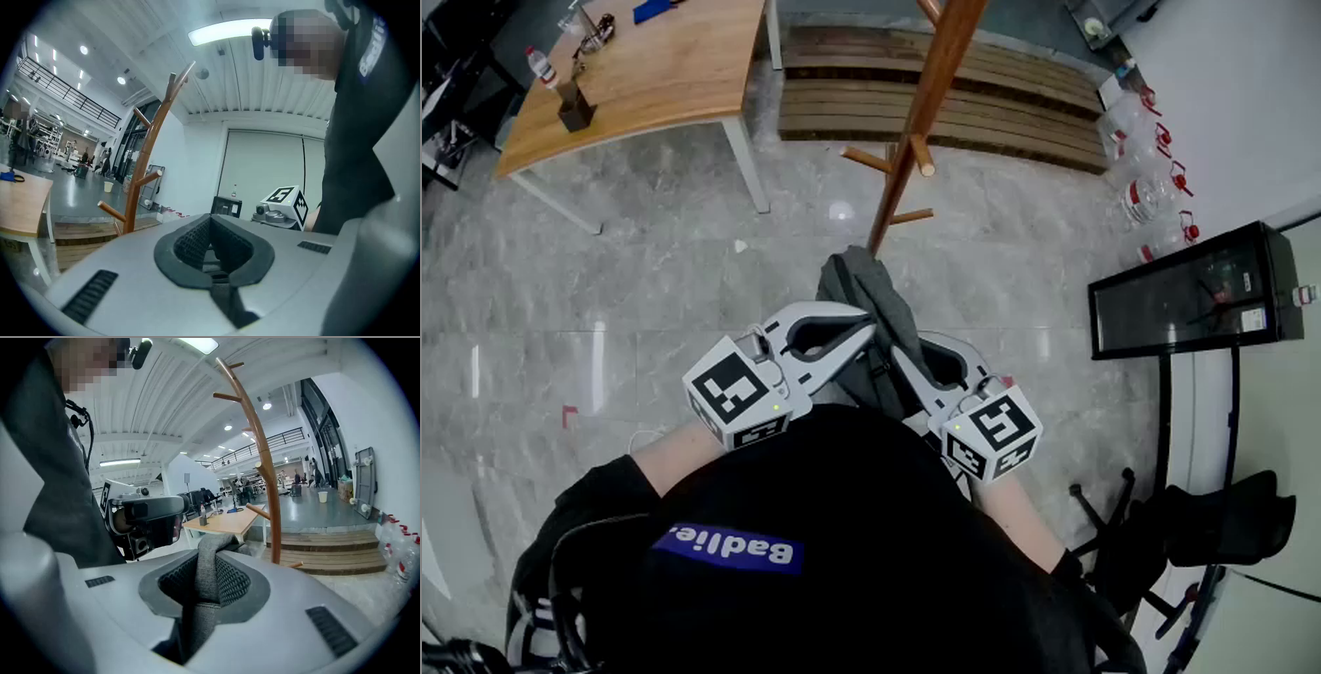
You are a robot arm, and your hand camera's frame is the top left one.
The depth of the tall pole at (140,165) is 0.8 feet.
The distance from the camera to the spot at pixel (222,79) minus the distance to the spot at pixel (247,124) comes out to -2.1 feet.
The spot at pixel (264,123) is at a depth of 6.0 feet.
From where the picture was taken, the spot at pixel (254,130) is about 7.0 feet away.
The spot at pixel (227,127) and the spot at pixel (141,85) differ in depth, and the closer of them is the spot at pixel (227,127).
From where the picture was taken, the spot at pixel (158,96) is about 5.4 feet away.
